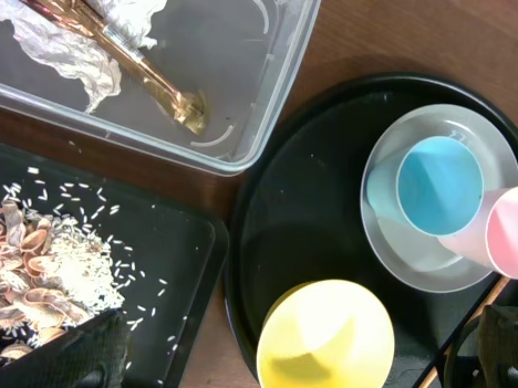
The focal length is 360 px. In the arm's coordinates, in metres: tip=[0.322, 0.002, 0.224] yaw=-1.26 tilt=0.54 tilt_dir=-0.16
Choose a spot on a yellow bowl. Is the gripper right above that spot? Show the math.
Yellow bowl: at (325, 342)
Going straight down, the gripper lands at: (236, 241)
Offset right in the picture ≈ 0.085 m
Offset up in the picture ≈ -0.098 m
Picture right, in the arm's axes = (cos(yaw), sin(yaw)) = (cos(-1.26), sin(-1.26)) = (0.306, -0.952)
Picture up, in the arm's axes = (-sin(yaw), cos(yaw)) = (0.952, 0.306)
Move = offset right × picture right + offset up × picture up = 0.085 × (0.306, -0.952) + (-0.098) × (0.952, 0.306) = (-0.067, -0.111) m
New position = tip + move = (0.322, 0.002) + (-0.067, -0.111) = (0.255, -0.109) m
Length of the move = √((-0.067)² + (-0.111)²) = 0.130 m
Lined up (within 0.02 m)? 0.130 ≥ 0.02, so no
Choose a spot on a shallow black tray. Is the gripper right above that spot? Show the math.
Shallow black tray: at (299, 239)
Going straight down, the gripper lands at: (236, 241)
Offset right in the picture ≈ 0.059 m
Offset up in the picture ≈ 0.001 m
Picture right, in the arm's axes = (cos(yaw), sin(yaw)) = (cos(-1.26), sin(-1.26)) = (0.306, -0.952)
Picture up, in the arm's axes = (-sin(yaw), cos(yaw)) = (0.952, 0.306)
Move = offset right × picture right + offset up × picture up = 0.059 × (0.306, -0.952) + 0.001 × (0.952, 0.306) = (0.019, -0.056) m
New position = tip + move = (0.322, 0.002) + (0.019, -0.056) = (0.341, -0.054) m
Length of the move = √(0.019² + (-0.056)²) = 0.059 m
Lined up (within 0.02 m)? 0.059 ≥ 0.02, so no
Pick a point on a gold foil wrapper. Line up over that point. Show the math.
Gold foil wrapper: at (82, 25)
Going straight down, the gripper lands at: (236, 241)
Offset right in the picture ≈ -0.113 m
Offset up in the picture ≈ 0.157 m
Picture right, in the arm's axes = (cos(yaw), sin(yaw)) = (cos(-1.26), sin(-1.26)) = (0.306, -0.952)
Picture up, in the arm's axes = (-sin(yaw), cos(yaw)) = (0.952, 0.306)
Move = offset right × picture right + offset up × picture up = -0.113 × (0.306, -0.952) + 0.157 × (0.952, 0.306) = (0.115, 0.156) m
New position = tip + move = (0.322, 0.002) + (0.115, 0.156) = (0.437, 0.158) m
Length of the move = √(0.115² + 0.156²) = 0.194 m
Lined up to begin with (within 0.02 m)? 0.194 ≥ 0.02, so no
